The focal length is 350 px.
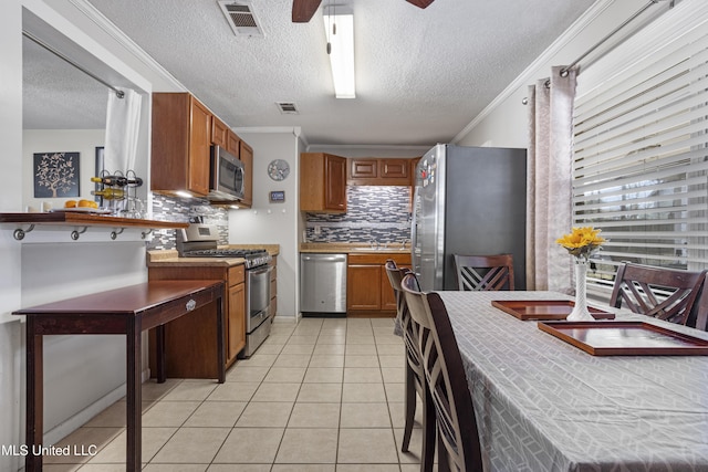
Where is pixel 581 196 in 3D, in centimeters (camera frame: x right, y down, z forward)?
(153, -27, 237)

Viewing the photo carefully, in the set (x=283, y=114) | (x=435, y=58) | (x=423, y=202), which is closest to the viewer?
(x=435, y=58)

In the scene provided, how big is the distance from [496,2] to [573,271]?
1686 mm

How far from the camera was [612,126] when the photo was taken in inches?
81.2

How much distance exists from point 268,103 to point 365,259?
88.0 inches

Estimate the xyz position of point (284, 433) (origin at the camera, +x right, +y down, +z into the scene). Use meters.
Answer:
(-0.38, 1.08, 1.93)

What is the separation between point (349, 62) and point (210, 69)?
1173mm

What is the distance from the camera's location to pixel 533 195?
258 cm

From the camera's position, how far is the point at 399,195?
5383 millimetres

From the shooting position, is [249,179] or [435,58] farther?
[249,179]

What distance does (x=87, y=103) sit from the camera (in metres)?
2.18

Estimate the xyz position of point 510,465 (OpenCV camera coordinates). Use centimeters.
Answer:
(31, 45, 69)

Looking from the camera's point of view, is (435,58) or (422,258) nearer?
(435,58)

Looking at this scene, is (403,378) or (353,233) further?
(353,233)

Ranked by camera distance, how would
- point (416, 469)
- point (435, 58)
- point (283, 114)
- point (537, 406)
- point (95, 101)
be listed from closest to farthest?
1. point (537, 406)
2. point (416, 469)
3. point (95, 101)
4. point (435, 58)
5. point (283, 114)

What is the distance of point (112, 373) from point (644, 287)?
3.06m

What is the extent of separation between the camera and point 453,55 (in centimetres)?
263

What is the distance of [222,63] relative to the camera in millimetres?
2781

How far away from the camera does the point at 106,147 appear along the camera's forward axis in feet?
7.52

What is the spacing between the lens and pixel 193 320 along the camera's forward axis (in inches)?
107

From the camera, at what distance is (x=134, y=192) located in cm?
259

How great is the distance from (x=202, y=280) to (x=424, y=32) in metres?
2.36

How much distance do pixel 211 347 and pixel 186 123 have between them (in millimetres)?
1729
